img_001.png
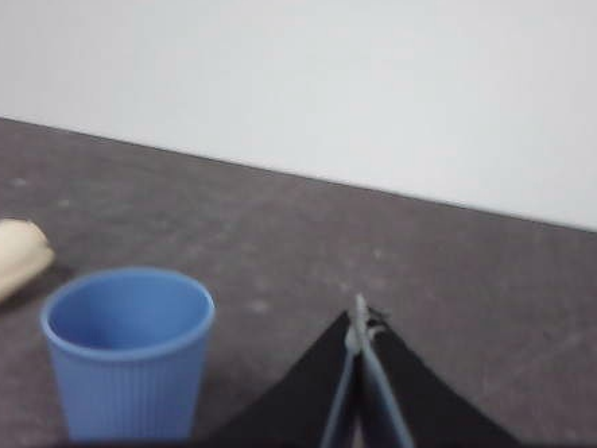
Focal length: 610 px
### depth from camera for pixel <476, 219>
roughly 73.2 centimeters

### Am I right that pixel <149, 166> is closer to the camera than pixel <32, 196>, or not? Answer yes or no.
no

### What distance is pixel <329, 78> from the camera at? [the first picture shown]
roughly 74.5 centimeters

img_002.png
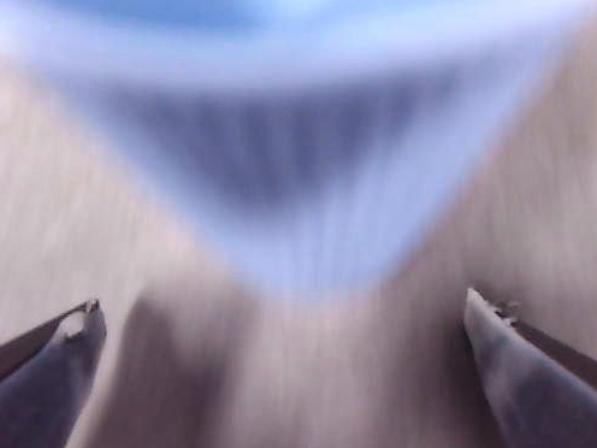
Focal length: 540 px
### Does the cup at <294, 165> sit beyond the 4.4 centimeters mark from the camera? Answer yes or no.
yes

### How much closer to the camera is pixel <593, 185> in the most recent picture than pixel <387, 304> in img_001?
39.6 centimeters

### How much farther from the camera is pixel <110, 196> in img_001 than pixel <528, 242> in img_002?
56.1 centimeters

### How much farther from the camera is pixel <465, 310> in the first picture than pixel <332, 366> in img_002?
40.8 centimeters

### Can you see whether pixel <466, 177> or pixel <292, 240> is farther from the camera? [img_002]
pixel <466, 177>

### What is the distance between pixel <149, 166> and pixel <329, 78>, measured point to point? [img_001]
roughly 25.4 centimeters

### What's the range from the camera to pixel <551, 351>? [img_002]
roughly 10.7 centimeters

